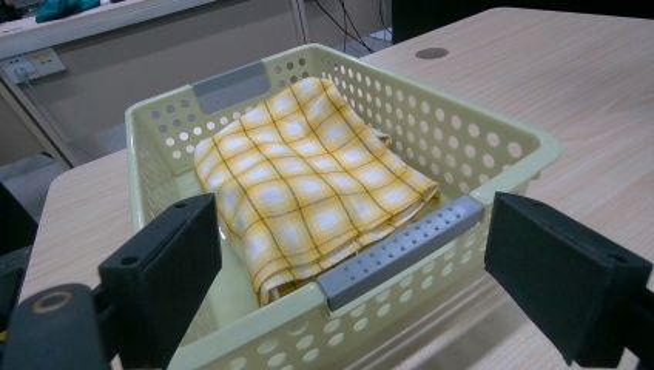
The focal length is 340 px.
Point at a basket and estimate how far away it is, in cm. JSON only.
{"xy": [480, 151], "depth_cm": 21.5}
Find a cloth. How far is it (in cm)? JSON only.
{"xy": [318, 191], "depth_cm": 24.1}
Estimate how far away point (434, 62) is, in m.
0.489
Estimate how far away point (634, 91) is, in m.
0.340
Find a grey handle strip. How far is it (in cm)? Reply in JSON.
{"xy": [369, 269], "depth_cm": 13.0}
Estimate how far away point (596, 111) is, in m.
0.325
